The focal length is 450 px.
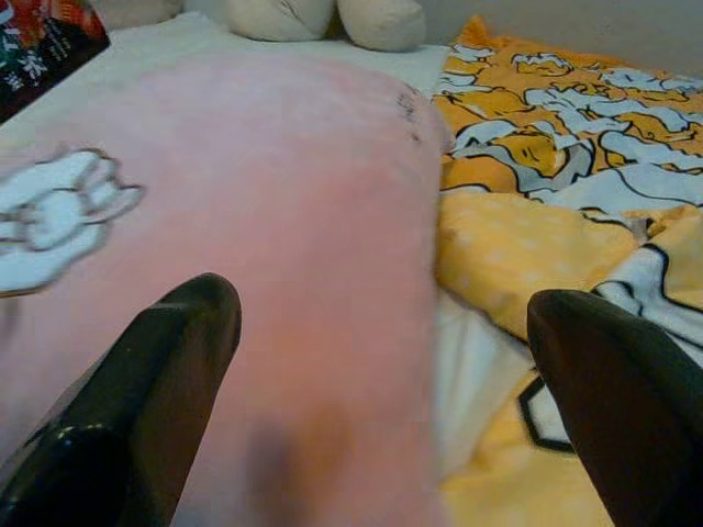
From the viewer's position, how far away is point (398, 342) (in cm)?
18.2

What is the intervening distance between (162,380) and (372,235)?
150 millimetres

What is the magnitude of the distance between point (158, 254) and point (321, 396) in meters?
0.082

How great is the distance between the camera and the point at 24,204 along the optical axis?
18.9 cm

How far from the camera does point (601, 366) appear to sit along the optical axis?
0.077 m

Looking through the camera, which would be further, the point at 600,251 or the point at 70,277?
the point at 600,251

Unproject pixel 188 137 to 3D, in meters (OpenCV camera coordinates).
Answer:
(-0.080, -0.061, 0.224)

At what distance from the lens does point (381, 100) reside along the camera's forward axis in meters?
0.302

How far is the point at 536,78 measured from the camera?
2.889 feet

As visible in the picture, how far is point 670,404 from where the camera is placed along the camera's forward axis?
62 millimetres

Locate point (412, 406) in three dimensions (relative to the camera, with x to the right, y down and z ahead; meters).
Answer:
(0.024, 0.056, 0.172)

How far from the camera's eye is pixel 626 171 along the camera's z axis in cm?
51.4

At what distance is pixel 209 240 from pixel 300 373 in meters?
0.063

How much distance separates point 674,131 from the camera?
0.667 m

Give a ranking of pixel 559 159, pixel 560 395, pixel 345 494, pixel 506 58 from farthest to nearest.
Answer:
pixel 506 58 → pixel 559 159 → pixel 345 494 → pixel 560 395

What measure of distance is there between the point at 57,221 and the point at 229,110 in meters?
0.107

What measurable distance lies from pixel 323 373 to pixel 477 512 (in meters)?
0.100

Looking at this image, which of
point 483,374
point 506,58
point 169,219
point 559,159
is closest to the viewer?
point 169,219

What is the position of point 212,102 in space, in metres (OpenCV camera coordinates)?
(-0.078, -0.089, 0.254)

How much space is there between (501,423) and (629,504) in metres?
0.161

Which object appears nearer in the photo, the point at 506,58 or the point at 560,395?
the point at 560,395

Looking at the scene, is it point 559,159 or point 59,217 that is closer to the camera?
point 59,217

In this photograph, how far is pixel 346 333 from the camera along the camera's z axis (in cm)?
17.0
